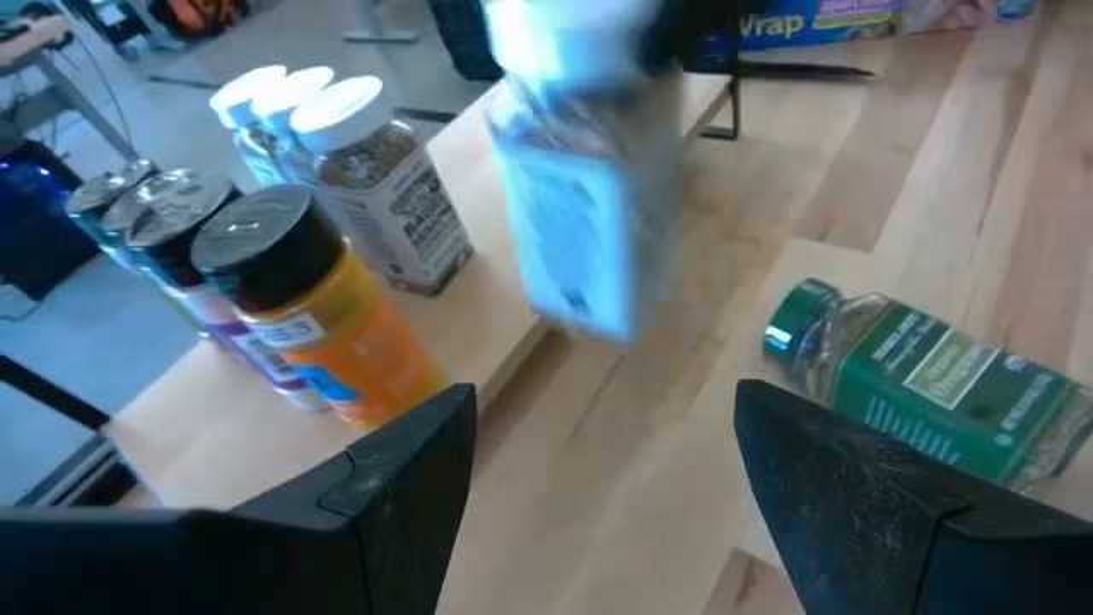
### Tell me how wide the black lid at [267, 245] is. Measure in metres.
0.040 metres, roughly.

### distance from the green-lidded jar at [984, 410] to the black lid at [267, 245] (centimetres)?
The distance is about 24.5 centimetres.

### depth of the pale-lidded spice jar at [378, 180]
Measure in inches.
Around 9.9 inches.

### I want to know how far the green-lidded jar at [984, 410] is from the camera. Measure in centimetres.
The depth is 18.8 centimetres.

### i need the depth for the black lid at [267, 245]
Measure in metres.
I'd estimate 0.172 metres.

